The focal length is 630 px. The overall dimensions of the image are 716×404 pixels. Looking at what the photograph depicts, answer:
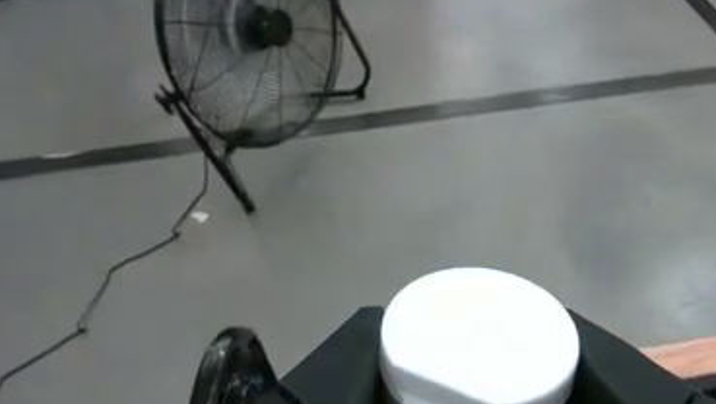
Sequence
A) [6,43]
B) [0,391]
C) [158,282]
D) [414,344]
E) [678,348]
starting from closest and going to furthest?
[414,344], [678,348], [0,391], [158,282], [6,43]

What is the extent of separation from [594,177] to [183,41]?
3.303ft

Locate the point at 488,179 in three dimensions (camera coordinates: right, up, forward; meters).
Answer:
(0.330, 0.055, 1.574)

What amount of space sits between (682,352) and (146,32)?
2.25m

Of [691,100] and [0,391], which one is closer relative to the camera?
[0,391]

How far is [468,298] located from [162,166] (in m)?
1.72

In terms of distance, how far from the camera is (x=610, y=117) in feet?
5.56

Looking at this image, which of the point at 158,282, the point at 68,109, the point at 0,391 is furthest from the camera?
the point at 68,109

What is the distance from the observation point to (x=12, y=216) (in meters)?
1.64

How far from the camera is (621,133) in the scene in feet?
5.39

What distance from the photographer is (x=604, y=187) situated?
4.962ft

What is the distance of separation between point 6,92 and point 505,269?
64.29 inches

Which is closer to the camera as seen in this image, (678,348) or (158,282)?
(678,348)

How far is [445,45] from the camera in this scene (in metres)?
2.02

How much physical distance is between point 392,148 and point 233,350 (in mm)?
1480

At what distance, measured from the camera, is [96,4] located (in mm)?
2392

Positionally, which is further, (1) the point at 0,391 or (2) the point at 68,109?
(2) the point at 68,109

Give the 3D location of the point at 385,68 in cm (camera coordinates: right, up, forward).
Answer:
(8.8, 40.5, 195.7)

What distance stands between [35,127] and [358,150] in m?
0.95

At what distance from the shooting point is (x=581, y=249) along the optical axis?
138.3 centimetres

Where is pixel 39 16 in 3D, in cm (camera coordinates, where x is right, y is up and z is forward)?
(-112.6, 65.5, 236.5)

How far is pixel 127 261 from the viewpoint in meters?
1.50

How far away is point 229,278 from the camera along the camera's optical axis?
143.2 centimetres
